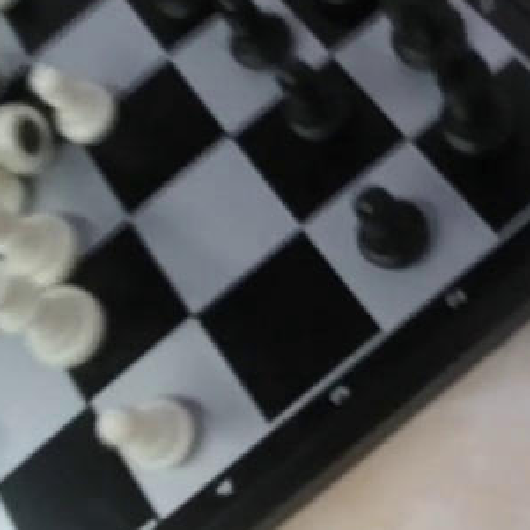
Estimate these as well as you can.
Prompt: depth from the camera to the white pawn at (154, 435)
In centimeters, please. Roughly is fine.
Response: 18 cm

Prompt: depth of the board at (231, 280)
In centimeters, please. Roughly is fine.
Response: 20 cm

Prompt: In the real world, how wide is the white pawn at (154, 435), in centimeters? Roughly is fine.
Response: 2 cm

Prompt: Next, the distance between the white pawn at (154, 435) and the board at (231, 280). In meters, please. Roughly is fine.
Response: 0.04 m

